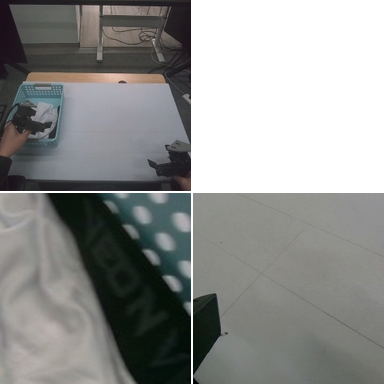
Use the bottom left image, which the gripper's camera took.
Guess how far the point at (49, 378) is from the lens. [m] It's about 0.154 m away.
So how far away from us is the point at (43, 274) in this picture (m)? 0.175 m from the camera.
Find the distance between the point at (43, 274) and the point at (49, 378). [m] ~0.049 m
Let me know the depth of the point at (31, 296). [m] Roughly 0.174 m from the viewpoint.
